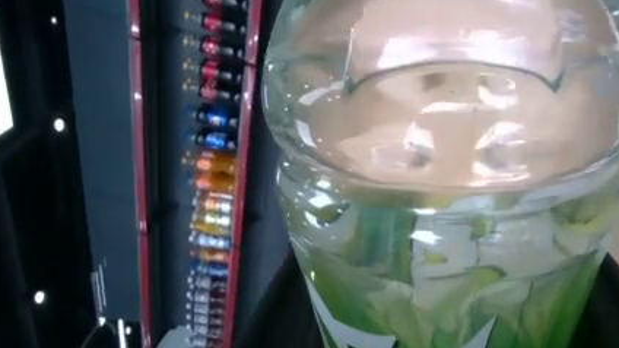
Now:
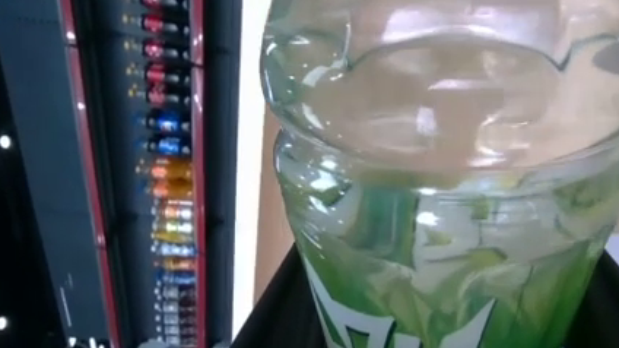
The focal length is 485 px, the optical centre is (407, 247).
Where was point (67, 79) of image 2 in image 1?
[128, 70]
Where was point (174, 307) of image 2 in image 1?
[205, 297]
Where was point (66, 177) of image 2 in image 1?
[116, 163]
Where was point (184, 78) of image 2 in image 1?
[237, 75]
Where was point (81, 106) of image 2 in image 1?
[137, 96]
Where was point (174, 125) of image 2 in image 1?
[222, 120]
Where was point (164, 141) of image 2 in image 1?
[211, 135]
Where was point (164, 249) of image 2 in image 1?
[201, 239]
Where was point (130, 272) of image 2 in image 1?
[167, 259]
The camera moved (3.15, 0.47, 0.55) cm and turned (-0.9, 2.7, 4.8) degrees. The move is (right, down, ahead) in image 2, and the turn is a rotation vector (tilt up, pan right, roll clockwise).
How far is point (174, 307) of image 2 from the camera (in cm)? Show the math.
In image 1: (205, 297)
Lens distortion: small
Corrected for the turn = (205, 297) rotated by (0.9, -2.7, -4.8) degrees = (183, 308)
Parallax in x = 183 - 174 = 9 px, too small to triangulate
Estimated depth: about 188.6 cm
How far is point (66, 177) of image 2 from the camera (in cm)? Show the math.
In image 1: (116, 163)
Lens distortion: small
Corrected for the turn = (116, 163) rotated by (0.9, -2.7, -4.8) degrees = (77, 179)
Parallax in x = 77 - 66 = 11 px
Pixels from centre = 77 - 407 = -330 px
Depth = (focal length * move right - pixels from centre * move ahead) / parallax = (485 * 3.15 - (-330) * 0.55) / 11 = (1527.75 - (-181.5)) / 11 = 1709.25 / 11 = 155.4 cm
